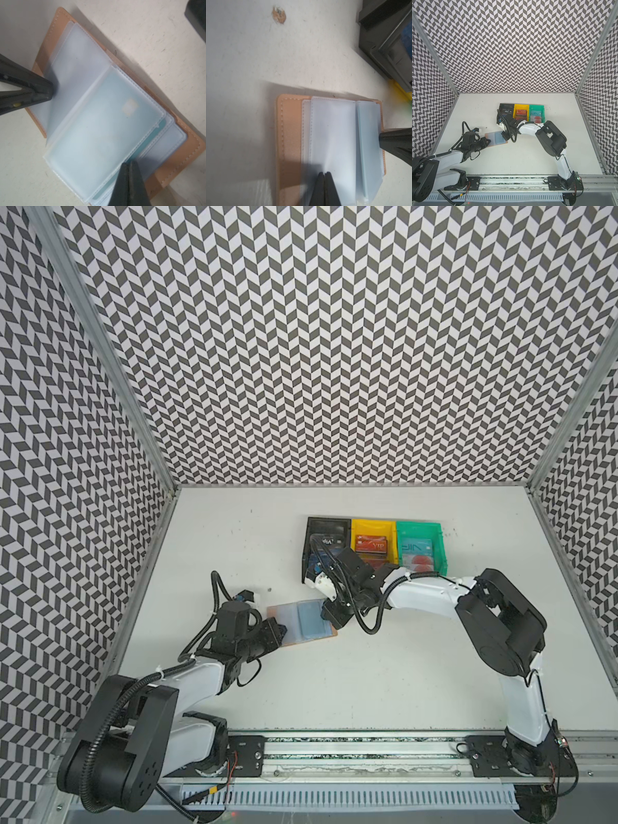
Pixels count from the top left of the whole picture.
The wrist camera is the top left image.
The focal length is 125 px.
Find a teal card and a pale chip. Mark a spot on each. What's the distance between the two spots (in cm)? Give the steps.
Teal card: at (104, 121), depth ≈ 9.9 cm
Pale chip: at (130, 107), depth ≈ 9.3 cm
Gap in the image plane ≈ 2.3 cm
Depth gap = 9.9 - 9.3 = 0.6 cm
Straight-line distance = sqrt(gap in the image plane^2 + depth gap^2) = sqrt(2.3^2 + 0.6^2) = 2.4 cm
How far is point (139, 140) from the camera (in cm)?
9.2
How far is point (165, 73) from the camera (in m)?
0.10
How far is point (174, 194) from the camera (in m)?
0.09
